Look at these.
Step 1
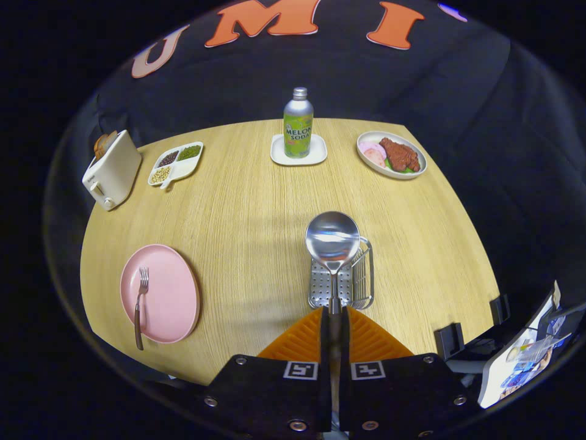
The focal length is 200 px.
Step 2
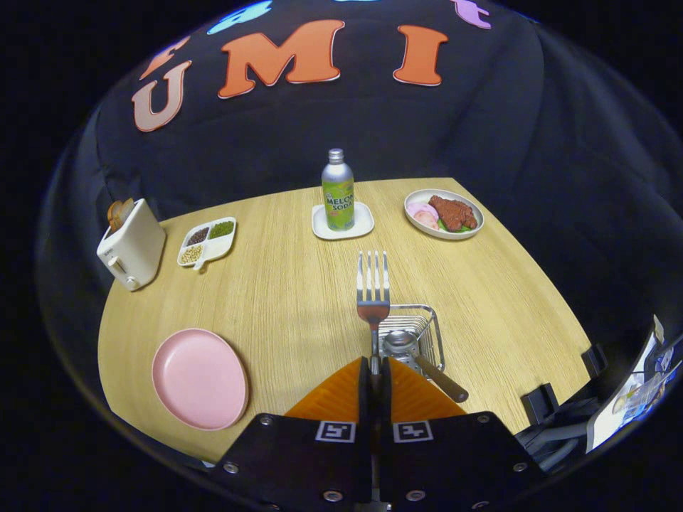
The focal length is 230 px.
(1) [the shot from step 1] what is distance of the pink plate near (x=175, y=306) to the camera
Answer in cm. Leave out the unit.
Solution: 28.2
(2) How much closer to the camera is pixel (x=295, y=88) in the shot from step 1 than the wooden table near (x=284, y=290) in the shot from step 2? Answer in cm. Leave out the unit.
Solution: 10.1
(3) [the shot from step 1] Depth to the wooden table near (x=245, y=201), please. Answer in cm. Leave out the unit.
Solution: 41.2
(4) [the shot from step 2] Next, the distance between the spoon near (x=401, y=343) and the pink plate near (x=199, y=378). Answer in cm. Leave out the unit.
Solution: 33.7
